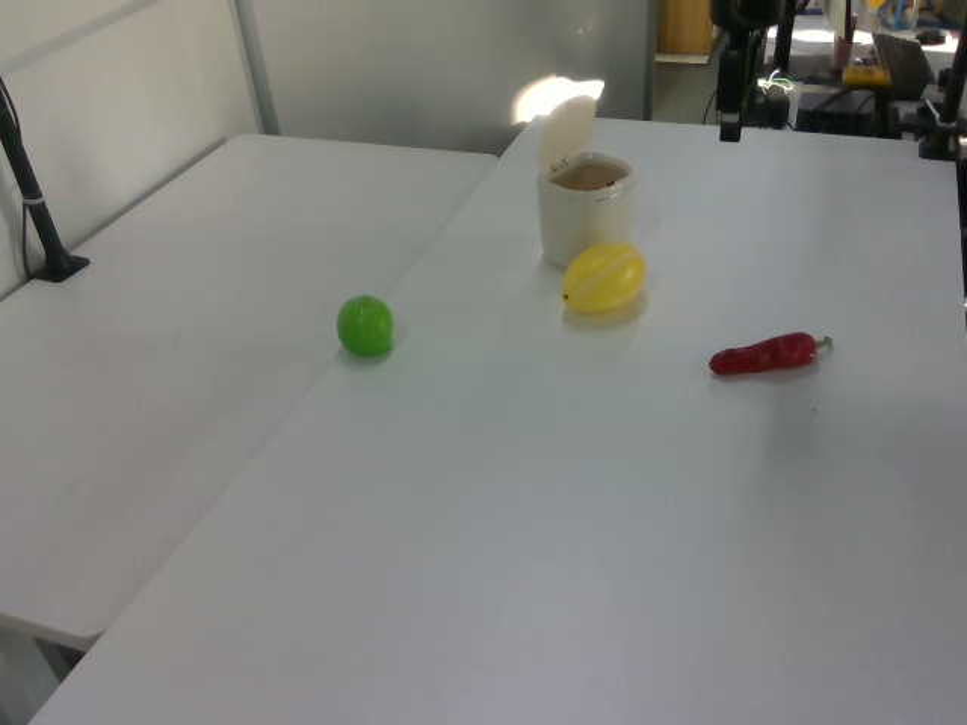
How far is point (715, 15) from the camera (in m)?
0.946
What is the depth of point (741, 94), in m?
0.938
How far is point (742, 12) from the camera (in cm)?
92.2
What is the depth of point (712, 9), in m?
0.948
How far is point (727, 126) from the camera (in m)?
0.981
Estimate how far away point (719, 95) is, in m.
0.947
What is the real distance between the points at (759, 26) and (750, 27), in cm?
0.9
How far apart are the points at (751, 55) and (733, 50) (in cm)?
3.8
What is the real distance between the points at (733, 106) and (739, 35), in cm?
7.0
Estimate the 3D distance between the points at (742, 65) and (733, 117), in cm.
6.3
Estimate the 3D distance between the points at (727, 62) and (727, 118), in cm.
6.6
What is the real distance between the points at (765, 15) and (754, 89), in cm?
13.3
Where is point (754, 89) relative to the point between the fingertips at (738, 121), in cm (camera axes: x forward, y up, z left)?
1.5, 4.0, -2.3
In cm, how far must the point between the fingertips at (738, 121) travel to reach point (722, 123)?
5.4
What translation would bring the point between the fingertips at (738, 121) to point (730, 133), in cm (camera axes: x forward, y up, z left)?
-4.5, -2.5, 2.1
